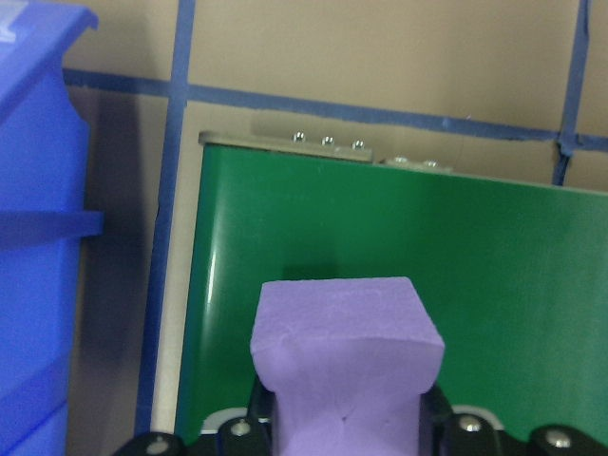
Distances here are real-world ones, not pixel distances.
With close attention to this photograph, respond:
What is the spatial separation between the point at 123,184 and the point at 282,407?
0.185m

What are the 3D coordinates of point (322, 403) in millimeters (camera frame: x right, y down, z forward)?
(5, 55, 138)

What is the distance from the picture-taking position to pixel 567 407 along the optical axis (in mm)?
213

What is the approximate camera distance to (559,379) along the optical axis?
0.212 metres

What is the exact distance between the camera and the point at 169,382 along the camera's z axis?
0.274 meters

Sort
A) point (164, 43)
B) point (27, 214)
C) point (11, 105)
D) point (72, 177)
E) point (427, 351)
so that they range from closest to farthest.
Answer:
1. point (427, 351)
2. point (11, 105)
3. point (27, 214)
4. point (72, 177)
5. point (164, 43)

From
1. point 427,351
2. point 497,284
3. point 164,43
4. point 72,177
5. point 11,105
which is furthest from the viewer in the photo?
point 164,43

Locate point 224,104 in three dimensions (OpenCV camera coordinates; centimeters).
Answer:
(-5.0, -7.5, 26.6)

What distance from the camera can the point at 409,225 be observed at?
0.676 feet

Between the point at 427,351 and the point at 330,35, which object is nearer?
the point at 427,351

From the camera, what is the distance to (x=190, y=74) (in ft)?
0.868

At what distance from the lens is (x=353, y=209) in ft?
0.671

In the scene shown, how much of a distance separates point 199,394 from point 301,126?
6.31 inches

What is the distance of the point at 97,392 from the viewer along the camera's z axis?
0.272 meters

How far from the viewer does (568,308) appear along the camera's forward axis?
0.694 ft

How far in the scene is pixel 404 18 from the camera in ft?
0.875

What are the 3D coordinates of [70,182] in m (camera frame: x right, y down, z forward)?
(-0.130, -0.025, 0.241)

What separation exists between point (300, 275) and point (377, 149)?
0.107m

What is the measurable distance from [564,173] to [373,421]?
0.217 meters

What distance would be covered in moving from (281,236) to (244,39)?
0.135 metres

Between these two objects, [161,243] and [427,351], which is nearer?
[427,351]

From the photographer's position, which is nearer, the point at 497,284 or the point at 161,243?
the point at 497,284

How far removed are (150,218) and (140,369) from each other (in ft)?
0.307
